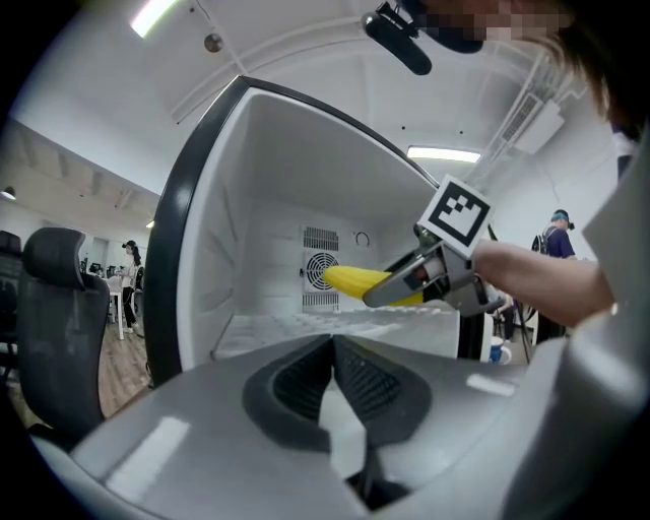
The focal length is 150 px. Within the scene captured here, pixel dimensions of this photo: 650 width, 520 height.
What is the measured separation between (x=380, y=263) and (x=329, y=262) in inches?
6.34

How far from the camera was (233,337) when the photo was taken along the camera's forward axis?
13.1 centimetres

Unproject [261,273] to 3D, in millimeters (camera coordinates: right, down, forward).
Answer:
(-129, 28, 281)

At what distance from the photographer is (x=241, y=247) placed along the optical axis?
0.865ft

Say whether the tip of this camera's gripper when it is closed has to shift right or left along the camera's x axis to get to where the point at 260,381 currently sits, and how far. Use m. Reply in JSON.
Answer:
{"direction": "left", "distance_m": 0.037}

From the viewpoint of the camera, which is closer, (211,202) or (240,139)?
(211,202)

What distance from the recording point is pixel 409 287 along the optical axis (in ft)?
0.574

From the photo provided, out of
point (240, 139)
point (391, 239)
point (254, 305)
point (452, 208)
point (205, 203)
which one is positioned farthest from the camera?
point (391, 239)

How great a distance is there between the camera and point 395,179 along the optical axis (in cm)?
24.3

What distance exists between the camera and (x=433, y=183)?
261 mm

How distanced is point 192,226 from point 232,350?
113 millimetres

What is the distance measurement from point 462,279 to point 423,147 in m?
2.912

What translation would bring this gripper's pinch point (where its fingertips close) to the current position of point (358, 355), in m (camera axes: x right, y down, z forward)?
(0.009, 0.002, -0.032)

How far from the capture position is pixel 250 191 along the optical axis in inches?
10.17

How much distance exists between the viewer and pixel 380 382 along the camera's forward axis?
61 mm

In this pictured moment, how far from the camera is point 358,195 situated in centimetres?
29.5

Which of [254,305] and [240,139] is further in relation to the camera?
[254,305]

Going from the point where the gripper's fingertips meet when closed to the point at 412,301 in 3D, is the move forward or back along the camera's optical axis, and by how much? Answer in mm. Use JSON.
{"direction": "forward", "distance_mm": 85}

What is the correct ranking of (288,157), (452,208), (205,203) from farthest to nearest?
(288,157), (452,208), (205,203)

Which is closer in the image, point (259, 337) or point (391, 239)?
point (259, 337)

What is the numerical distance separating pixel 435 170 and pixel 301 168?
3580 millimetres

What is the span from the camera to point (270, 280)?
287mm

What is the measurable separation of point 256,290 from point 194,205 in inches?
9.00

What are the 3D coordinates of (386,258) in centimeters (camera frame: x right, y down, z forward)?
(16.1, -0.2, 41.1)

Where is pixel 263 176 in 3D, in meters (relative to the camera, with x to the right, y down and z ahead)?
(-0.108, -0.138, 0.226)

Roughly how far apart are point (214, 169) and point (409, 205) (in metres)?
0.358

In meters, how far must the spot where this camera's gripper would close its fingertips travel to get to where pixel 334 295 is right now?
0.240
